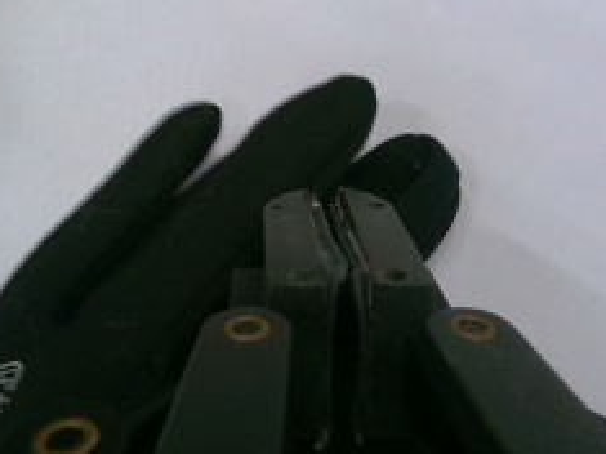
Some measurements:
**Question:** Please report the distance between the lens and the point at <171, 285>.
**Answer:** Maybe 106mm.

**Question:** Please report the distance between the lens and the point at <475, 168>.
**Answer:** Maybe 147mm.

**Question:** Please report the distance between the lens and the point at <341, 215>.
**Answer:** Maybe 99mm.

**Question:** Please report the distance between the lens and the point at <156, 272>.
**Answer:** Maybe 111mm.

**Question:** Please report the distance between the lens and the point at <212, 11>.
**Answer:** Maybe 184mm.

**Question:** Please report the distance between the lens and the point at <540, 171>.
**Answer:** Maybe 145mm.

**Question:** How far into the scene is the point at <346, 3>, counting from the camera?
**Answer:** Looks like 177mm.

